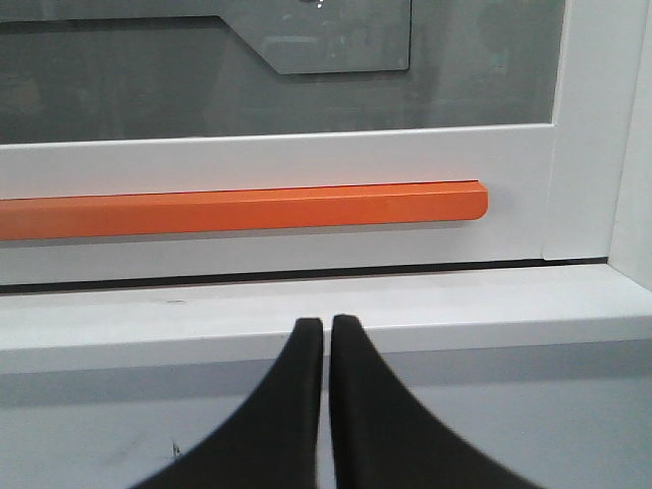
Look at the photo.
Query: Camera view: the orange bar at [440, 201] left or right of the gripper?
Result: The orange bar at [440, 201]? right.
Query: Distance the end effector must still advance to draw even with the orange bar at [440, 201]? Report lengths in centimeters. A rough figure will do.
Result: Around 23 cm forward.
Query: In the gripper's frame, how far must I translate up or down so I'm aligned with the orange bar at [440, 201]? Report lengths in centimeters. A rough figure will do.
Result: Move 4 cm down.
